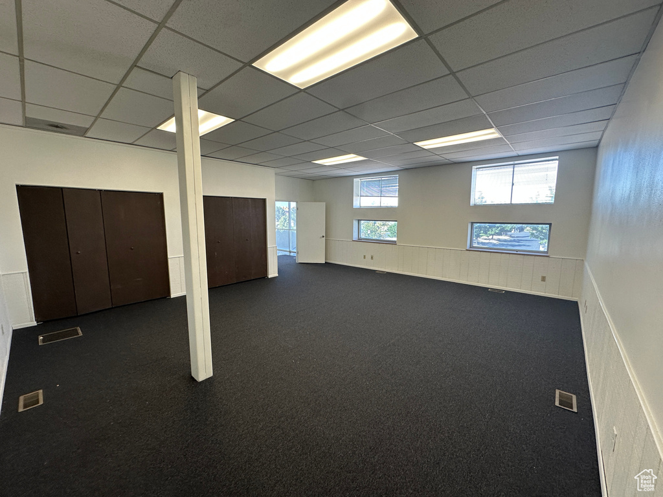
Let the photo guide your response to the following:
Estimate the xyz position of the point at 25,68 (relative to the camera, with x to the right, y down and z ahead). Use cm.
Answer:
(-228, -134, 200)

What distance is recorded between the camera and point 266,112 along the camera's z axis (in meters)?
2.87

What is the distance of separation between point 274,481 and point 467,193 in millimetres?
5672

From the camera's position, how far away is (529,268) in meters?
4.98

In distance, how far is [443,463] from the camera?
5.35 ft

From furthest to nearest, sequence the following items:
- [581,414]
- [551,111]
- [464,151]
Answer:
[464,151], [551,111], [581,414]

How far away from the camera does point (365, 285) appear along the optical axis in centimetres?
570

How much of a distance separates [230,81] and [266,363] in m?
2.60

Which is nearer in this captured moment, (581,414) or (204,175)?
(581,414)

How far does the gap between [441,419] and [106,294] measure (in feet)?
16.1

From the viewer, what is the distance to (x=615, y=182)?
2.35 metres

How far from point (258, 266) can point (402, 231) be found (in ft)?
11.8

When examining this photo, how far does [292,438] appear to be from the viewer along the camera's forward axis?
1.80 metres

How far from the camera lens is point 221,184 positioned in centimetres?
543

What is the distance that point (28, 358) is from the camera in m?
2.76

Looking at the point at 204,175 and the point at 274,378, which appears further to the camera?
the point at 204,175

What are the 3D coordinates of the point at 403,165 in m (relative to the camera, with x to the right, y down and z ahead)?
(1.57, -1.83, 5.90)

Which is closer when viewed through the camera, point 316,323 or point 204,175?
point 316,323

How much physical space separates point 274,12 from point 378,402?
2.71 meters

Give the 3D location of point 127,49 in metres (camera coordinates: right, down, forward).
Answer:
(-1.35, -1.32, 1.78)

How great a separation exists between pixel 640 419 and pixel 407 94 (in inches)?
100

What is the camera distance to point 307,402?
2.14m

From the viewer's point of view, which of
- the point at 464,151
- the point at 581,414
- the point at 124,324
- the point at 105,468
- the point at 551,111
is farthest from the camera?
the point at 464,151
